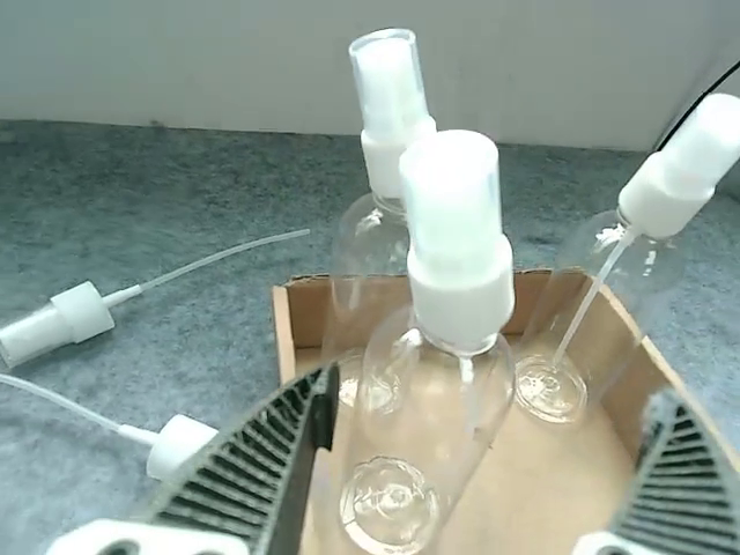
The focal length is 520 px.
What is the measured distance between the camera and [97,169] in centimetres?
33.1

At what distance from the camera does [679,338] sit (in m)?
0.299

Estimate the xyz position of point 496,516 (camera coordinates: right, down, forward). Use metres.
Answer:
(0.044, 0.092, 0.203)

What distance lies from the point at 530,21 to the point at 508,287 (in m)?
0.340

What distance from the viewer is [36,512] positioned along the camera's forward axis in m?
0.179

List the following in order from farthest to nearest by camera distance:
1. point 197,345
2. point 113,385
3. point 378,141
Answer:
point 197,345
point 113,385
point 378,141

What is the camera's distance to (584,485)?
0.218m

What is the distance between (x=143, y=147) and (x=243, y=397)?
0.717ft

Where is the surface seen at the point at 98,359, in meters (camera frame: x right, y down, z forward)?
(-0.124, 0.035, 0.229)

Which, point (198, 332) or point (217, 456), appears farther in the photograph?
point (198, 332)

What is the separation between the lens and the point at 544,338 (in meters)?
0.231

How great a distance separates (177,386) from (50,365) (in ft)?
0.177

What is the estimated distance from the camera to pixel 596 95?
17.29 inches

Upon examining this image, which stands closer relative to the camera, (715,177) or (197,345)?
(715,177)

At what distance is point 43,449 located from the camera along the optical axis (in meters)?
0.196

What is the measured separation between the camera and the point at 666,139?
0.479 m

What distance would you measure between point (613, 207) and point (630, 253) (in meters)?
0.235

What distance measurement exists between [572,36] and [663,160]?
0.284 metres

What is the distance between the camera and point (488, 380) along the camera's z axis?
0.129 m

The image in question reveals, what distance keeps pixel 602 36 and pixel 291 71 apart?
9.45 inches

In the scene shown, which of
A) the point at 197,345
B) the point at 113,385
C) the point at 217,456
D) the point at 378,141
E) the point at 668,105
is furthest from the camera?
the point at 668,105

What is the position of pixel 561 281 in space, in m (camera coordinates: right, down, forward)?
(0.071, 0.001, 0.207)

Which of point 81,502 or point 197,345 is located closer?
point 81,502
